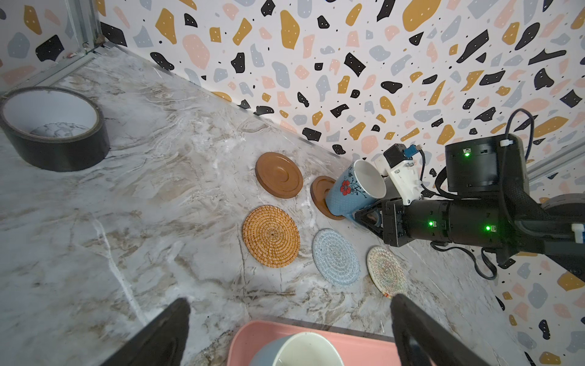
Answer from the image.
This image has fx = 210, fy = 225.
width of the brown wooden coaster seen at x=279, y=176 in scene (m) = 0.107
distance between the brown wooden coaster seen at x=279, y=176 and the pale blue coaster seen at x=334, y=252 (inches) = 7.1
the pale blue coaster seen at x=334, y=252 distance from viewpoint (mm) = 397
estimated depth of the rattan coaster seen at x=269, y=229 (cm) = 35.9
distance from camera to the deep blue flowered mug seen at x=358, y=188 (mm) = 368
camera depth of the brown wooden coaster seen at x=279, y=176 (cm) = 43.7
